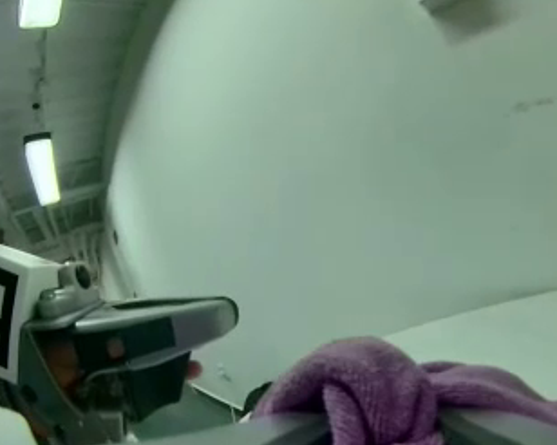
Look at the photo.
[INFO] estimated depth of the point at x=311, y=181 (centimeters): 68.0
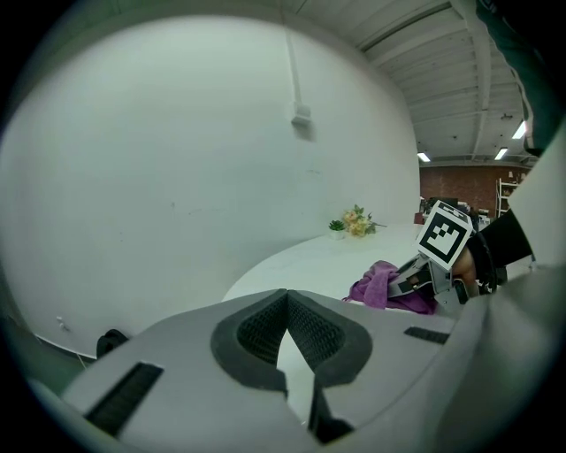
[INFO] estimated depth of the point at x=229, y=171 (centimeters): 44.4
